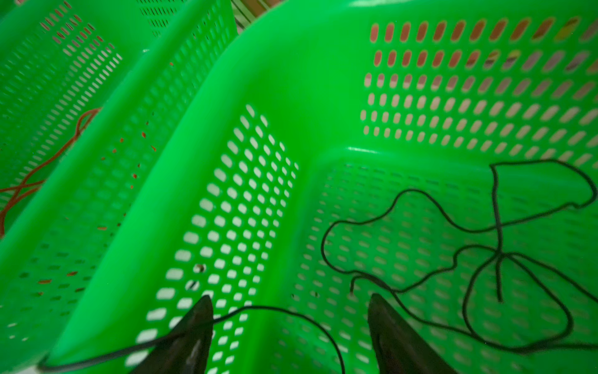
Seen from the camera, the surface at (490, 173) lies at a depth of 14.5 cm.
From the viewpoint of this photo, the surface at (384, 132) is 15.3 cm away.
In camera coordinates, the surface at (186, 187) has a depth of 10.0 cm.
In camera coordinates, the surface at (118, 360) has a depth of 7.8 cm.
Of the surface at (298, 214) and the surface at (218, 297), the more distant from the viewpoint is the surface at (298, 214).
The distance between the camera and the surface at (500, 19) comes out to 8.9 cm.
